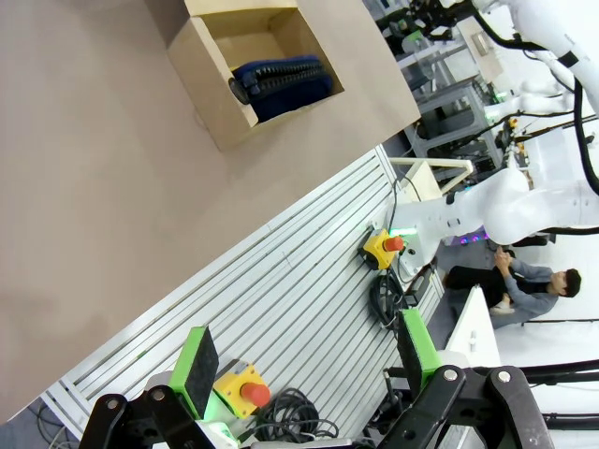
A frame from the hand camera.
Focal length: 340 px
| estimated depth of pixel (x=438, y=415) (m) | 0.081 |
| pixel (x=123, y=20) depth from viewpoint (m) | 0.389 |
| pixel (x=87, y=373) → pixel (x=325, y=152) length (m) | 0.566 |
